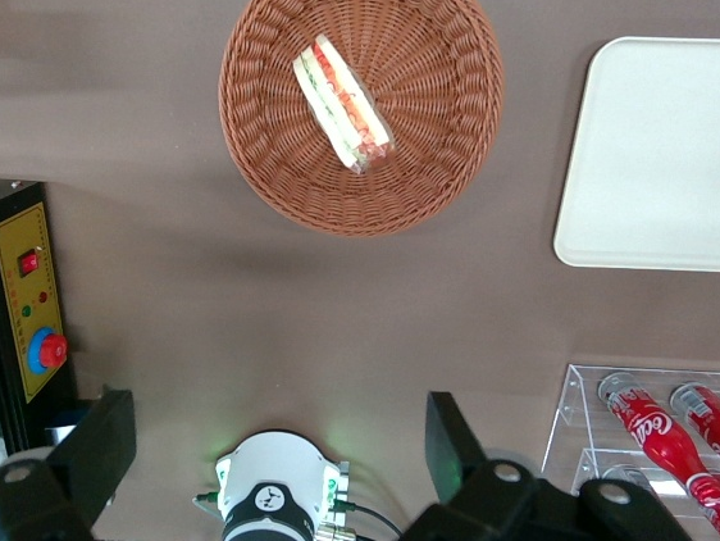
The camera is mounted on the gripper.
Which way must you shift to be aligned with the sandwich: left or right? right
